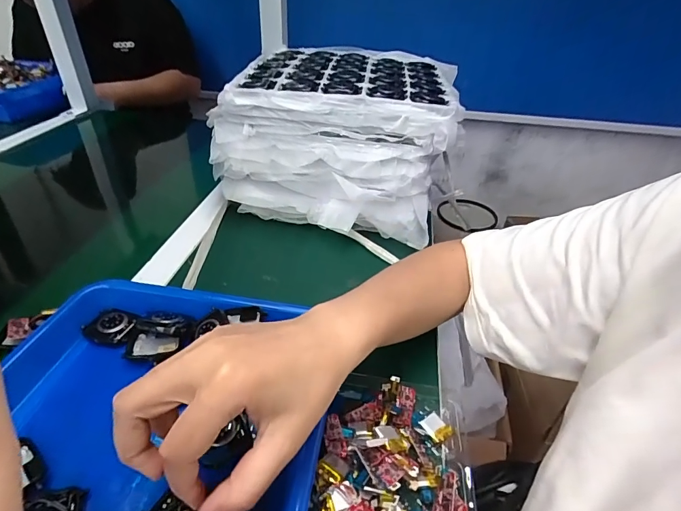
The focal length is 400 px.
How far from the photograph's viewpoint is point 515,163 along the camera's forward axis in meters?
1.26

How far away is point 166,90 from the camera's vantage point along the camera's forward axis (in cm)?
104.4

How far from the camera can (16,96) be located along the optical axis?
77.0 centimetres

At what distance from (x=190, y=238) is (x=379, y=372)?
0.995 ft

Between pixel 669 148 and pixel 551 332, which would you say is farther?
pixel 669 148

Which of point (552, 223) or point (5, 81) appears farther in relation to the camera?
point (5, 81)

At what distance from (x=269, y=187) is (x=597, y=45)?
0.91m

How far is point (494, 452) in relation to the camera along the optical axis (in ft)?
2.54

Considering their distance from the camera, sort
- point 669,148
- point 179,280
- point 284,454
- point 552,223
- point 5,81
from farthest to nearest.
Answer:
1. point 669,148
2. point 5,81
3. point 179,280
4. point 552,223
5. point 284,454

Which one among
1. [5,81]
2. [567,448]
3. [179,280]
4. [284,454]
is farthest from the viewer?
[5,81]

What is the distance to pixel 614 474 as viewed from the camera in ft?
0.73

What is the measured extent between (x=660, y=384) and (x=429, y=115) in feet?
1.11

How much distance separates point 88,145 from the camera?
2.862 ft

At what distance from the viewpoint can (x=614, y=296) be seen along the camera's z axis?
24.3 cm

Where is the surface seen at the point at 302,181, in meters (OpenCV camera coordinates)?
(-0.049, -0.094, 0.507)

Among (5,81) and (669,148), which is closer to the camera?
(5,81)

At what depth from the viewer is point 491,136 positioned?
1.19 m

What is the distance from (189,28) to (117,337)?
3.495ft

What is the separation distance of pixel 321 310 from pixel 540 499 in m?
0.20

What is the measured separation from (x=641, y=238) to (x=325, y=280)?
30.5 cm

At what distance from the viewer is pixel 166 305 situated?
0.38 m

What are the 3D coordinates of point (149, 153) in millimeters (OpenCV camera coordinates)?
(-613, -326, 1281)

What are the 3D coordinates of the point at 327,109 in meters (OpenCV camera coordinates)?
(-0.015, -0.169, 0.464)
